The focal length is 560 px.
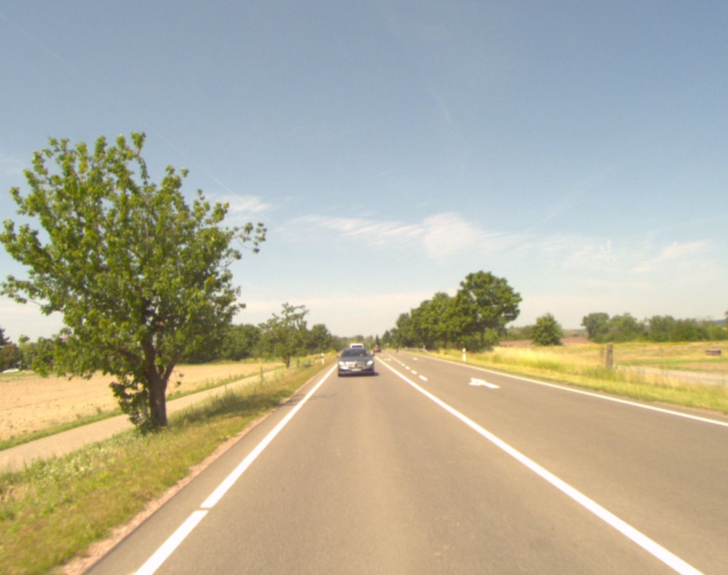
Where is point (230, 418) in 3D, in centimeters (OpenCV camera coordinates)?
(-327, 319, 1324)

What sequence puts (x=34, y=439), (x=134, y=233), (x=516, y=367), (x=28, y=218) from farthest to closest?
(x=516, y=367)
(x=34, y=439)
(x=134, y=233)
(x=28, y=218)

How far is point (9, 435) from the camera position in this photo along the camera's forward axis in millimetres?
21290

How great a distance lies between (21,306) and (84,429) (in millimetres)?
8809

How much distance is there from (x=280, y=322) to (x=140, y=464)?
126 ft

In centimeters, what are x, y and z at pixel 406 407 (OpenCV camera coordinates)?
(107, 313, 1421)

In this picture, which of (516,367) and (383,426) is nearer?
(383,426)

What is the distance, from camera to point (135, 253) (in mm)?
14435

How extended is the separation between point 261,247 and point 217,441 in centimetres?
684

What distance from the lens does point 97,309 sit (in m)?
13.2

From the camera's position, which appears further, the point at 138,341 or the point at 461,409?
the point at 461,409

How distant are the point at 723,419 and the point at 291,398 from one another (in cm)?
1172

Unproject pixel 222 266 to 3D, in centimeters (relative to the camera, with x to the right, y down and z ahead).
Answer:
(-407, -54, 1609)

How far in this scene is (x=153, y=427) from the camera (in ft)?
48.8

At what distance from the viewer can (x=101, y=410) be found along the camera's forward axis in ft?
89.5

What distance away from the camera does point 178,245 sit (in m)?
15.0

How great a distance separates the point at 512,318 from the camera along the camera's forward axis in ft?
178

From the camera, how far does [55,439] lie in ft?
61.9

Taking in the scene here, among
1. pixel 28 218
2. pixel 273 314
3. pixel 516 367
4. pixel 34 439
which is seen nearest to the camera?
pixel 28 218

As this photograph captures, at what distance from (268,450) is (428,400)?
7.73 meters

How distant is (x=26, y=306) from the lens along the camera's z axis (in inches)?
560

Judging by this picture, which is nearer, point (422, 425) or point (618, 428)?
point (618, 428)

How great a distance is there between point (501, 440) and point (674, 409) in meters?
5.39
